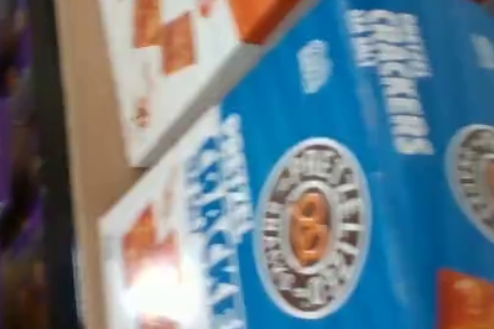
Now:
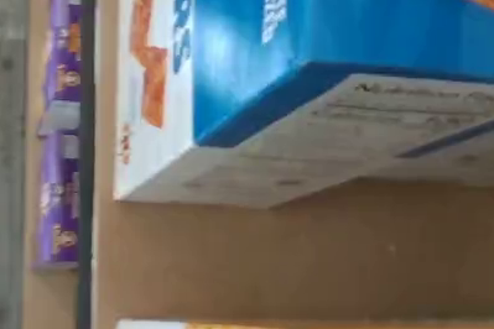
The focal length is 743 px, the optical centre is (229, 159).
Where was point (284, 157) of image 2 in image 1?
out of view
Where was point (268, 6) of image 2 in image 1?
out of view
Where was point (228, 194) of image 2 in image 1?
out of view
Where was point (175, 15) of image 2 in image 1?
out of view
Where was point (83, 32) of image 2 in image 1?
out of view
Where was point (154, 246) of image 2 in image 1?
out of view
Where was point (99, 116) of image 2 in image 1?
out of view
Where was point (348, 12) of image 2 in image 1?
out of view
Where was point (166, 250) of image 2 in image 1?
out of view
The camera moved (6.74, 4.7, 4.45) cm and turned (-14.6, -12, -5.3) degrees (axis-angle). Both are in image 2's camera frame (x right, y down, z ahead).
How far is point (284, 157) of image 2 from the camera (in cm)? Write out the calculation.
Match in image 1: out of view, so can't triangulate
Depth by eye ≈ 22.1 cm
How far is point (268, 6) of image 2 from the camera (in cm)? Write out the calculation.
Match in image 1: out of view, so can't triangulate
Depth by eye ≈ 15.7 cm
